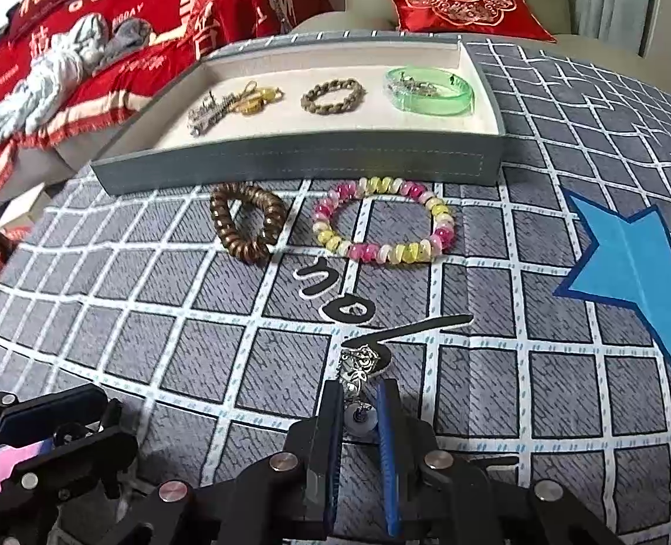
[INFO] the spot at pixel (657, 295) distance from viewpoint: 0.136 m
[INFO] viewer distance to the spot at pixel (193, 474): 0.118 m
[INFO] depth at the spot at pixel (109, 447): 0.102 m
[INFO] camera depth of the spot at pixel (138, 158): 0.215 m
[INFO] excess range of the spot at pixel (348, 54) relative to the spot at pixel (577, 352): 0.201 m
